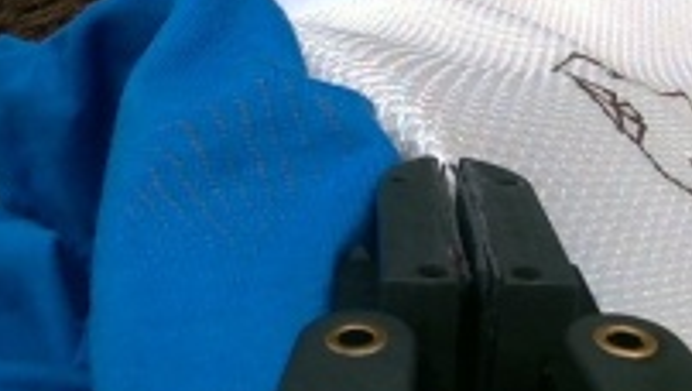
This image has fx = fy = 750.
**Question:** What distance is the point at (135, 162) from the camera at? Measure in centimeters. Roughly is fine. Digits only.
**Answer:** 12

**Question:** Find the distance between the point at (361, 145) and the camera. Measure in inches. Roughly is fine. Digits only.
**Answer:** 5

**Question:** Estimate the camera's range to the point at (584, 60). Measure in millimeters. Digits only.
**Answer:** 294

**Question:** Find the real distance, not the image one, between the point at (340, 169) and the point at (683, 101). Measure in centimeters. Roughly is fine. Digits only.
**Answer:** 20

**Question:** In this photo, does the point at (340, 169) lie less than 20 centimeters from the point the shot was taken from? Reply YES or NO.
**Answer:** YES

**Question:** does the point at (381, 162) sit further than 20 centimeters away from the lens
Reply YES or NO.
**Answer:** NO

